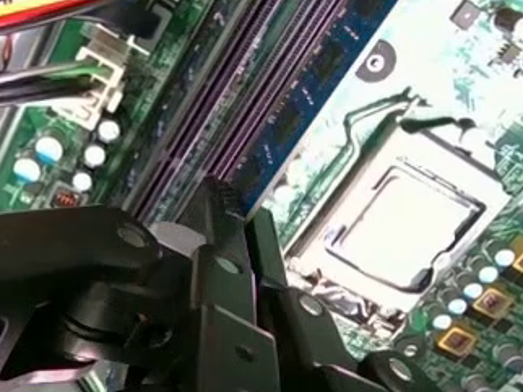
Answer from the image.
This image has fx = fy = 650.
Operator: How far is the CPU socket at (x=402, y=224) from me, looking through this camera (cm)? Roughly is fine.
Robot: approximately 21 cm
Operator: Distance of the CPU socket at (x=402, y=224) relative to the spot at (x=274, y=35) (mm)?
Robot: approximately 72 mm
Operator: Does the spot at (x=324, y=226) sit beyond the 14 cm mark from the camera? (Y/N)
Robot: Y
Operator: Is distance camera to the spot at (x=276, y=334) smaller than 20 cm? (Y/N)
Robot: Y
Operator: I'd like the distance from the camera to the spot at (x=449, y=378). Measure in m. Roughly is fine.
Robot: approximately 0.24 m
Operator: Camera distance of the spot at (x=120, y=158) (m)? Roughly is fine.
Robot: approximately 0.19 m
